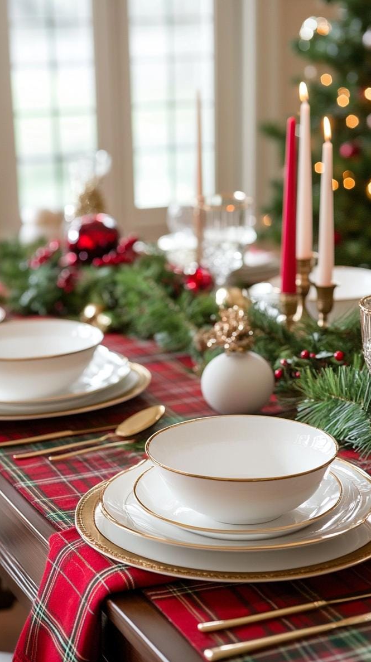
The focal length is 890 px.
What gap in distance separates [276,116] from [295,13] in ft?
1.74

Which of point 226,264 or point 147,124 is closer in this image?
point 226,264

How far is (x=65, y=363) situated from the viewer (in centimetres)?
109

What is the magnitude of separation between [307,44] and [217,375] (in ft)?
9.03

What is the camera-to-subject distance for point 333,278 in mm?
1433

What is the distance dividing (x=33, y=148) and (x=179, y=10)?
3.24 feet

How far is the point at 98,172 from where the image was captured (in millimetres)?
2138

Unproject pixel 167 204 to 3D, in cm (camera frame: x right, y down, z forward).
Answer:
(-9, -65, 459)

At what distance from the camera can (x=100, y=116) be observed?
4.26 meters

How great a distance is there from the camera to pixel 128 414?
1.11m

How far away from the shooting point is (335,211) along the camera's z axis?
3364 millimetres

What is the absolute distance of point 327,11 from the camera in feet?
15.3

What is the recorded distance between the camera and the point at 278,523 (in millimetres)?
716

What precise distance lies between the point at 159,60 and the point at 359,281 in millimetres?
3229

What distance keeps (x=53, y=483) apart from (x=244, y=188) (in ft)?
12.8

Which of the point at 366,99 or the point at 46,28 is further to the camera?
the point at 46,28

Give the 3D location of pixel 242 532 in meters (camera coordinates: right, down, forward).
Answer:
(0.04, 0.16, 0.69)

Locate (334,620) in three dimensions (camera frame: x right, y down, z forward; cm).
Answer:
(11, 21, 63)

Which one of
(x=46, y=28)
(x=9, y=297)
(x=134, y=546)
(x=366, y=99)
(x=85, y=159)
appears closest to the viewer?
(x=134, y=546)

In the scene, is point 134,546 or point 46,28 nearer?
point 134,546

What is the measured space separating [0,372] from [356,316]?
18.2 inches

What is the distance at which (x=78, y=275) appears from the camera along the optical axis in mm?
1722

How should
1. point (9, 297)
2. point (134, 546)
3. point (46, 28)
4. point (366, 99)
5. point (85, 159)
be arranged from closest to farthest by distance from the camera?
point (134, 546) < point (9, 297) < point (85, 159) < point (366, 99) < point (46, 28)
